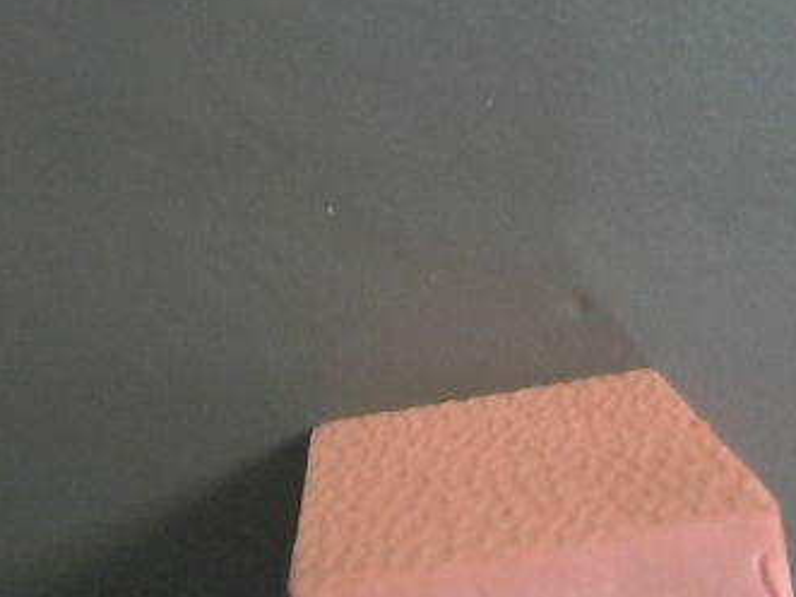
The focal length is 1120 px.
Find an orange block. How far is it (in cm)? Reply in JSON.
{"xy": [539, 557], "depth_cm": 13.2}
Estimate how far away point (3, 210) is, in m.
0.19
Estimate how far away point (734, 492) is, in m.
0.14
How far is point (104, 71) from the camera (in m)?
0.19
